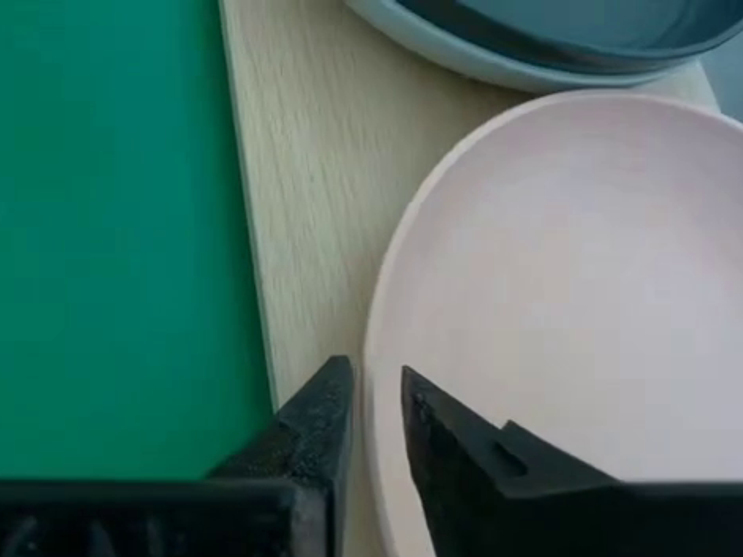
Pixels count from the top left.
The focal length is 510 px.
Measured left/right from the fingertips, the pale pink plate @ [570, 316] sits 6.9 centimeters right.
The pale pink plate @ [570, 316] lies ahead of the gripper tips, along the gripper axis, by 5.3 centimeters.
